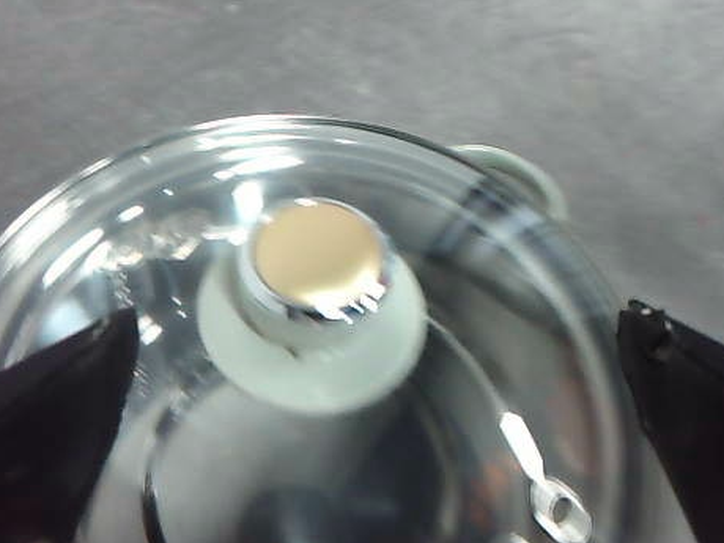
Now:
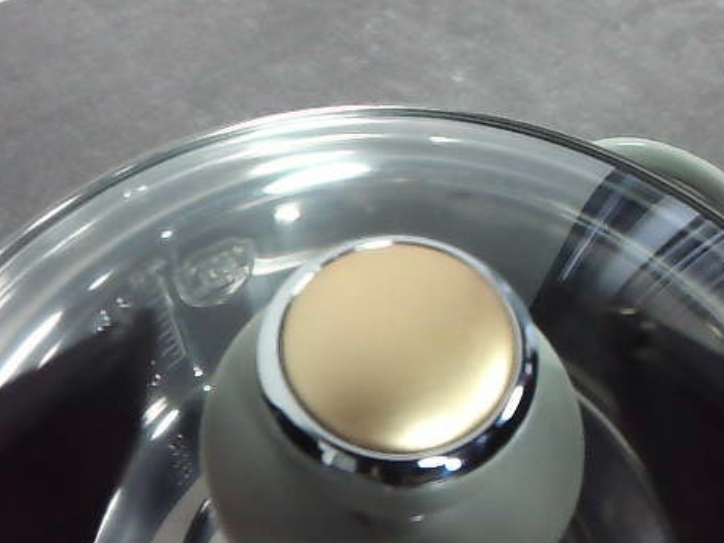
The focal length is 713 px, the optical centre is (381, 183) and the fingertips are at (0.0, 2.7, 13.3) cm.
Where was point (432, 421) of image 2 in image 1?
[333, 292]
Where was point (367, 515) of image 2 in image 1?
[296, 349]
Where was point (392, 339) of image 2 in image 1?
[315, 252]
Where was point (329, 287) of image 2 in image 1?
[281, 223]
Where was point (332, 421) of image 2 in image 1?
[280, 291]
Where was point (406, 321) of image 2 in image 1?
[322, 244]
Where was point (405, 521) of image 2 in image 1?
[315, 354]
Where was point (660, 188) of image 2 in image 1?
[493, 180]
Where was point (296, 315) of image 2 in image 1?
[263, 237]
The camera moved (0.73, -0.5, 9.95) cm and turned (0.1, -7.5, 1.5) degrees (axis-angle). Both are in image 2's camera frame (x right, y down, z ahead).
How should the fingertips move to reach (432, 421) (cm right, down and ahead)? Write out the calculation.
Match in image 1: (333, 292)
Lens distortion: small
Corrected for the turn = (333, 292) rotated by (-0.1, 7.5, -1.5) degrees = (429, 293)
Disparity in y = 293 - 421 = -128 px
Pixels from centre = 293 - 183 = 110 px
Depth = (focal length * move down - pixels from centre * move ahead) / disparity = (713 * (-0.5) - 110 * 9.95) / (-128) = (-356.5 - 1094.5) / (-128) = -1451 / (-128) = 11.3 cm
Right of the camera = (x - centre x) * depth / focal length = (432 - 381) * 11.3 / 713 = 0.8 cm
Down from the camera = (y - centre y) * depth / focal length = (421 - 183) * 11.3 / 713 = 3.8 cm
From the fingertips = (right, down, depth) - fingertips = (0.8, 3.8, 11.3) - (0.0, 2.7, 13.3) = (0.8, 1.1, -2.0) cm
If I closed now, would that point be between the fingertips? yes
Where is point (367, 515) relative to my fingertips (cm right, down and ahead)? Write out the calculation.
Match in image 1: (296, 349)
Lens distortion: small
Corrected for the turn = (296, 349) rotated by (-0.1, 7.5, -1.5) degrees = (394, 350)
Disparity in y = 350 - 515 = -165 px
Pixels from centre = 350 - 183 = 167 px
Depth = (focal length * move down - pixels from centre * move ahead) / disparity = (713 * (-0.5) - 167 * 9.95) / (-165) = (-356.5 - 1661.65) / (-165) = -2018.15 / (-165) = 12.2 cm
Right of the camera = (x - centre x) * depth / focal length = (367 - 381) * 12.2 / 713 = -0.2 cm
Down from the camera = (y - centre y) * depth / focal length = (515 - 183) * 12.2 / 713 = 5.7 cm
From the fingertips = (right, down, depth) - fingertips = (-0.2, 5.7, 12.2) - (0.0, 2.7, 13.3) = (-0.2, 3.0, -1.1) cm
If I closed now, would that point be between the fingertips? no
